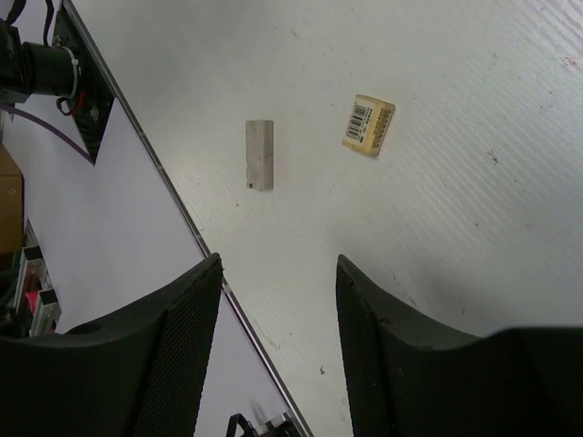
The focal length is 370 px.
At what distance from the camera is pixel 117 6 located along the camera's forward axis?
1.404ft

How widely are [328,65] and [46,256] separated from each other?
759 mm

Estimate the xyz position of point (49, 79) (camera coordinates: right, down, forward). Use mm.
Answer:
(-308, -176, 468)

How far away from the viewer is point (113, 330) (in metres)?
0.074

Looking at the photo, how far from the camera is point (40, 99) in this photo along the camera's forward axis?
640 mm

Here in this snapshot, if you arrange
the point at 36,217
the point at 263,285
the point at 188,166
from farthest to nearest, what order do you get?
the point at 36,217
the point at 188,166
the point at 263,285

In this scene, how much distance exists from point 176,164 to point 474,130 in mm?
292

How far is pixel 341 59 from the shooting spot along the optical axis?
0.798ft

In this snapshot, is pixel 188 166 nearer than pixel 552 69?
No

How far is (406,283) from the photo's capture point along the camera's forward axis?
9.22 inches

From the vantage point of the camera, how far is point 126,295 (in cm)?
51.5

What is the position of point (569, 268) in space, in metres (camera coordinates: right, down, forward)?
(0.135, 0.024, 0.176)

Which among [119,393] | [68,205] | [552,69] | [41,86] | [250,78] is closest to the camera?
[119,393]

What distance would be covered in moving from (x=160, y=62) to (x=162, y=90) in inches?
1.08

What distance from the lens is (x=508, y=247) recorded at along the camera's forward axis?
192mm

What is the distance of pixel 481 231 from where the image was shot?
0.200 metres

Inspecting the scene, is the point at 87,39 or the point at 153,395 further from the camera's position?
the point at 87,39

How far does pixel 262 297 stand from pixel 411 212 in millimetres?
161

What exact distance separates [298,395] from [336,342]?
0.075 m

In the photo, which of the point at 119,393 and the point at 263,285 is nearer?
the point at 119,393

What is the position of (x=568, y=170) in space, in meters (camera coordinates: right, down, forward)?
(0.130, -0.023, 0.171)

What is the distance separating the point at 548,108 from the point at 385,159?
0.288ft

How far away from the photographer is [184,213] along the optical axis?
39.2 centimetres
